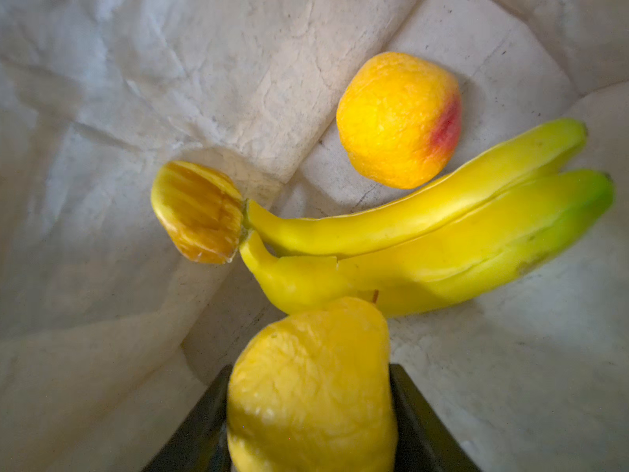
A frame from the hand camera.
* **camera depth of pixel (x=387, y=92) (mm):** 121
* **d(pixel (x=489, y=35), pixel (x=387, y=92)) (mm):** 97
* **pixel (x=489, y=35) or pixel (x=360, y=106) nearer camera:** pixel (x=360, y=106)
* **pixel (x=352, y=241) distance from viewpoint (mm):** 131
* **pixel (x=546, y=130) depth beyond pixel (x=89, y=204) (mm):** 25
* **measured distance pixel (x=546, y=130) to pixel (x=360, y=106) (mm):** 82
